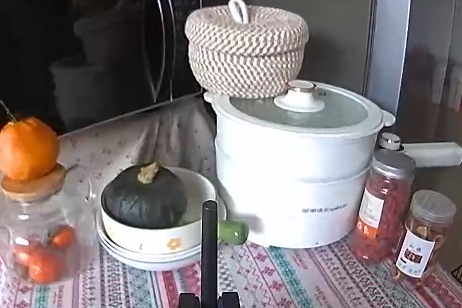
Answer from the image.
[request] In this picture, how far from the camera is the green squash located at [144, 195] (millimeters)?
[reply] The green squash located at [144, 195] sits about 479 mm away.
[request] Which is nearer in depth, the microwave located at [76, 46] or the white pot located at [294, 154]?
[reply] It's the white pot.
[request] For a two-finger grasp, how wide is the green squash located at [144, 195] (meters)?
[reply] Looks like 0.108 m.
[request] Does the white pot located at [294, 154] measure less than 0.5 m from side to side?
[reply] yep
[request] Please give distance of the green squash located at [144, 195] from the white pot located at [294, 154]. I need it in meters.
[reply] ~0.187 m
